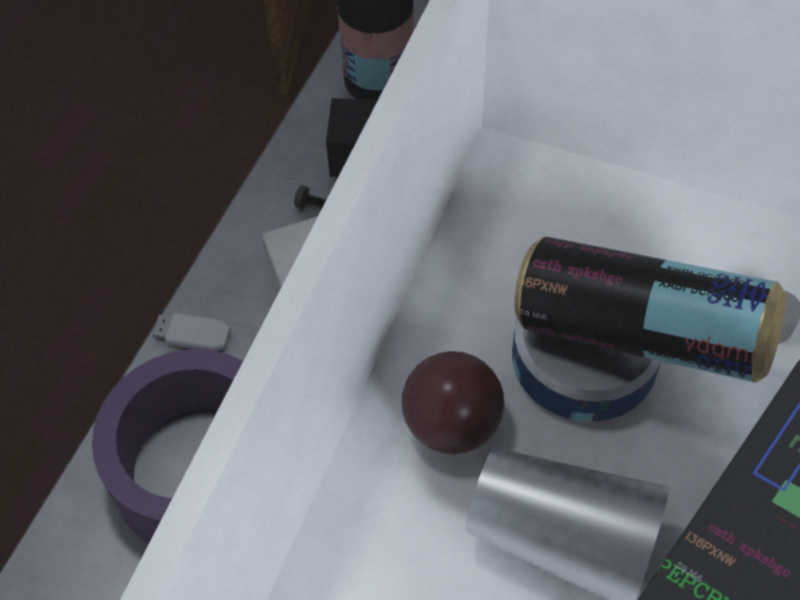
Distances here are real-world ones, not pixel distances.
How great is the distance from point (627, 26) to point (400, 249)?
0.18 metres

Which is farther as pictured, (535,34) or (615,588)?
(535,34)

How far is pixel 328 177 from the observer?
2.653 ft

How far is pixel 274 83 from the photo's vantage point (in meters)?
1.66

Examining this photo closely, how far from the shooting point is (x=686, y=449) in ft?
2.29

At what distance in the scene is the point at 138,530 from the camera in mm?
668

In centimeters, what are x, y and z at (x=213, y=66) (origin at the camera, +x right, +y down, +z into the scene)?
(-25.1, -31.5, 167.5)

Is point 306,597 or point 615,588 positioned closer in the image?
point 615,588

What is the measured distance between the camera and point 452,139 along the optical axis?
29.48 inches

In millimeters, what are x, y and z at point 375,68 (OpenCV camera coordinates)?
(-16, -151, 809)

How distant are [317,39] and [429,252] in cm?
98.9

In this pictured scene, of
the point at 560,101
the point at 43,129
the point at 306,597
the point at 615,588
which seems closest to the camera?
the point at 615,588

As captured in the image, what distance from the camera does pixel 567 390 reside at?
68.2 centimetres

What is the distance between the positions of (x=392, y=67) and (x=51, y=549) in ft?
1.21

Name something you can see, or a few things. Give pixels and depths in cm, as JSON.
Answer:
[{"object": "plug", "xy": [192, 332], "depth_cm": 74.0}, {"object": "cup", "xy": [569, 520], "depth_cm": 61.5}]

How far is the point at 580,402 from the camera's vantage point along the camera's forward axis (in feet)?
2.25

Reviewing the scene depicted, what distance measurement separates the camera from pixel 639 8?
2.260 ft

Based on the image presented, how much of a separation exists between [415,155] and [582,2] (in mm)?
134
